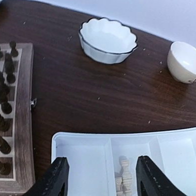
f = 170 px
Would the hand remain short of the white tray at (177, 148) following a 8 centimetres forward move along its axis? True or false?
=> true
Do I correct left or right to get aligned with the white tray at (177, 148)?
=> I'm going with right.
